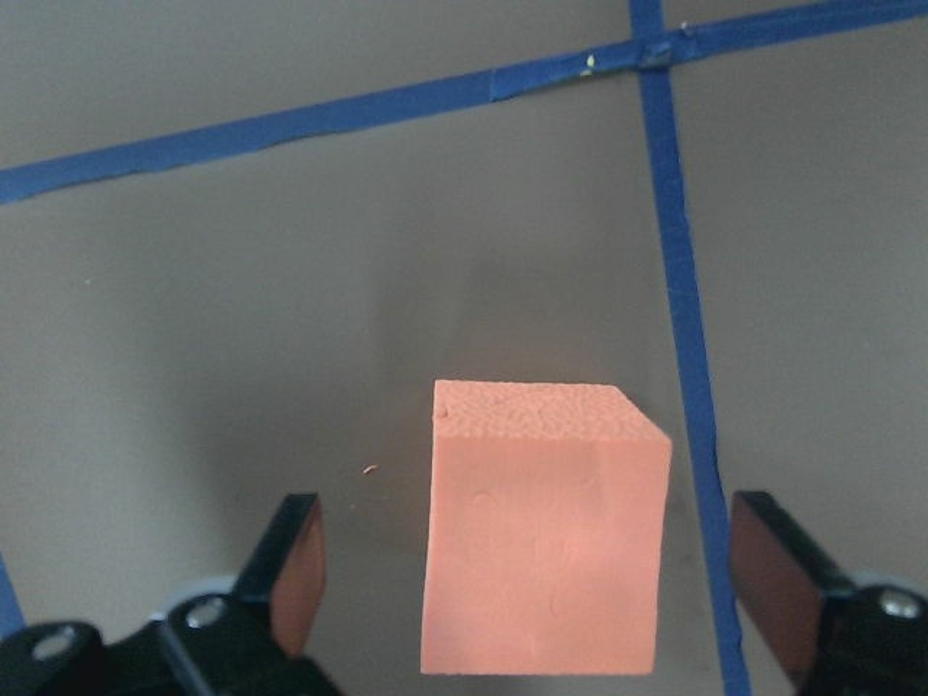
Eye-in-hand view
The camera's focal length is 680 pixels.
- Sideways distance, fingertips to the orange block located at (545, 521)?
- Right by 0.5 cm.
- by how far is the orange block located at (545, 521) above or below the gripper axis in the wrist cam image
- Down by 0.5 cm.
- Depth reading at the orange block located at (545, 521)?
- 16.5 cm.
